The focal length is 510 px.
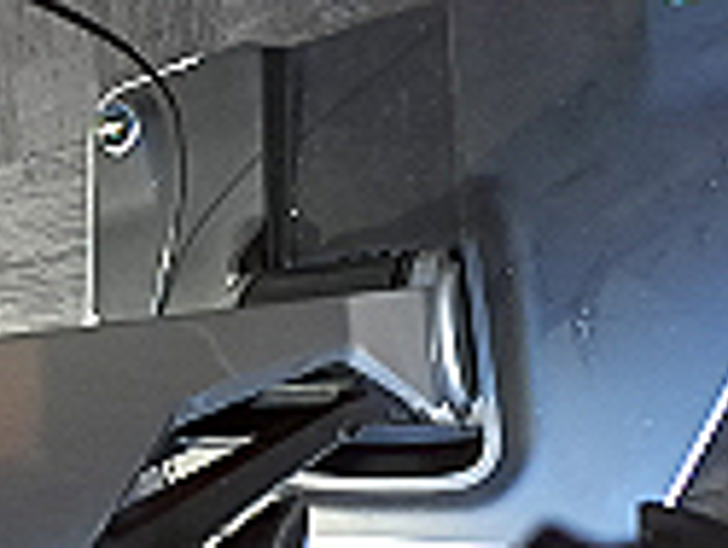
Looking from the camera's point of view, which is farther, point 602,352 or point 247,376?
point 602,352

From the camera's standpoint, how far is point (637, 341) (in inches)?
13.90

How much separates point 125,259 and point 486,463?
0.419 meters

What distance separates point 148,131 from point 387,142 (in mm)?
265

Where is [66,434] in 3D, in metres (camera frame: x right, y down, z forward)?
(-0.066, 0.036, 0.116)

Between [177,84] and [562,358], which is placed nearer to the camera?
[562,358]

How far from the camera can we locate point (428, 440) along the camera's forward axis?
430 mm

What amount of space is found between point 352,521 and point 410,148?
0.329 metres

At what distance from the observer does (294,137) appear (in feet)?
1.726

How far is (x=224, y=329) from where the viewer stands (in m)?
0.165

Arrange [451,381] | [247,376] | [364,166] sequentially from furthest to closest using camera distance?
1. [364,166]
2. [451,381]
3. [247,376]

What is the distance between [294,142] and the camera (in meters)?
0.525

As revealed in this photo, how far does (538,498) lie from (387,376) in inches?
7.35

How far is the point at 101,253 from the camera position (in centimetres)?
56.6

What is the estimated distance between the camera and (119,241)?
0.558 m

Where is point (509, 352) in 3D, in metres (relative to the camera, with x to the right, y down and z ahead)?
(0.112, 0.061, 0.386)

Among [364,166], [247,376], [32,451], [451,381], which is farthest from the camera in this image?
[364,166]

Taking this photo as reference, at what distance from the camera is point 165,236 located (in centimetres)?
53.4

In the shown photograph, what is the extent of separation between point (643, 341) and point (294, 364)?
0.274 meters

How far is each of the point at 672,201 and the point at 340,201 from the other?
0.279 metres

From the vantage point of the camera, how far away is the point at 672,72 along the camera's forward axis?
1.192 ft

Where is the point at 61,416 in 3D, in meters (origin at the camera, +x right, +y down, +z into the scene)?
(-0.067, 0.032, 0.116)

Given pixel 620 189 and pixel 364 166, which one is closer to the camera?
pixel 620 189
